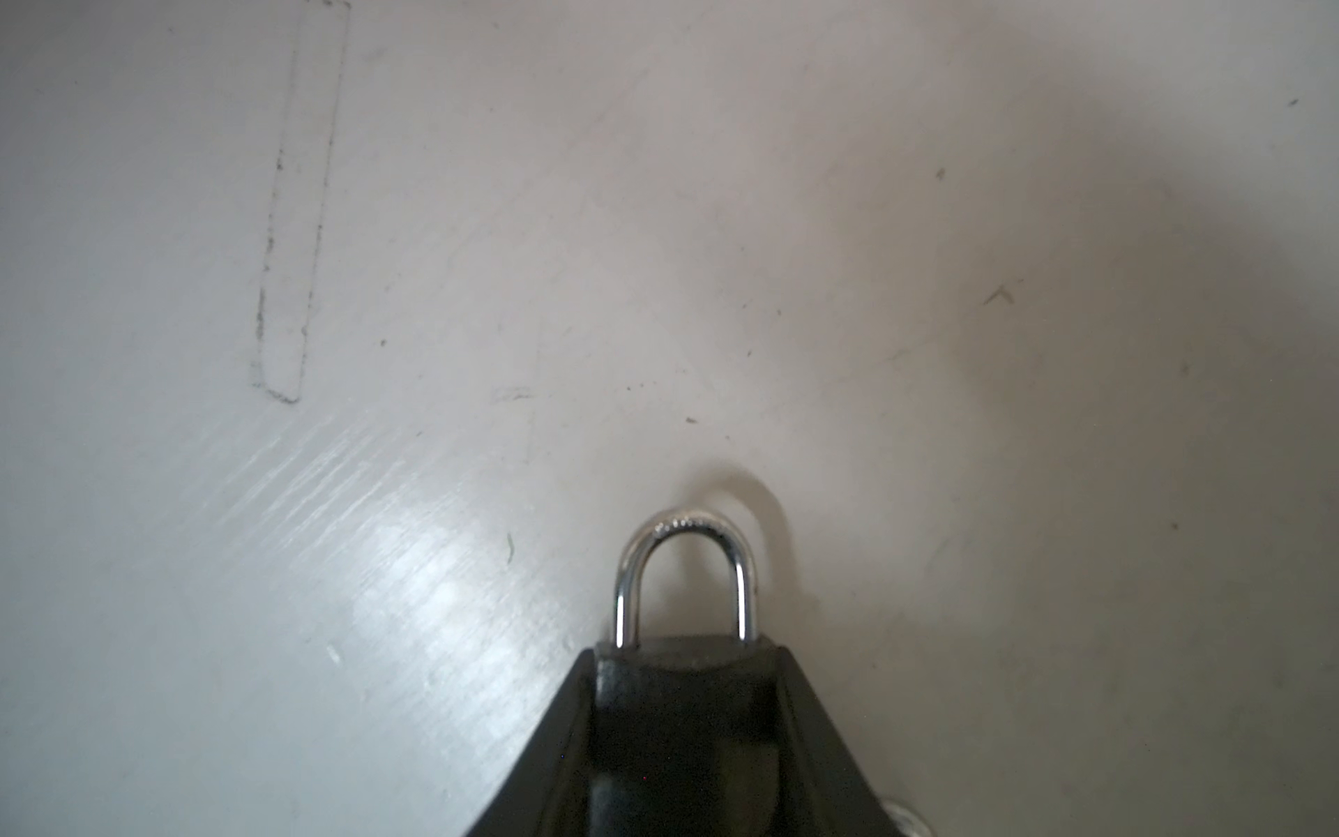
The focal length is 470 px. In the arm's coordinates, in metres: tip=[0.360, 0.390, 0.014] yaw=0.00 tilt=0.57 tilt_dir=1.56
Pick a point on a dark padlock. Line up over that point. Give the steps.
Dark padlock: at (685, 736)
Going straight down, the gripper lands at: (680, 674)
Gap right in the picture ≈ 0.000 m
Gap up in the picture ≈ -0.002 m
Picture right, in the arm's axes = (cos(yaw), sin(yaw)) = (cos(0.00), sin(0.00)) = (1.000, 0.000)
Picture up, in the arm's axes = (-sin(yaw), cos(yaw)) = (0.000, 1.000)
Move = gap right × picture right + gap up × picture up = 0.000 × (1.000, 0.000) + (-0.002) × (0.000, 1.000) = (0.000, -0.002) m
Goal = tip + move = (0.360, 0.390) + (0.000, -0.002) = (0.360, 0.388) m
Distance to move = √(0.000² + (-0.002)²) = 0.002 m
Lined up before the move (within 0.02 m)? 0.002 < 0.02, so yes
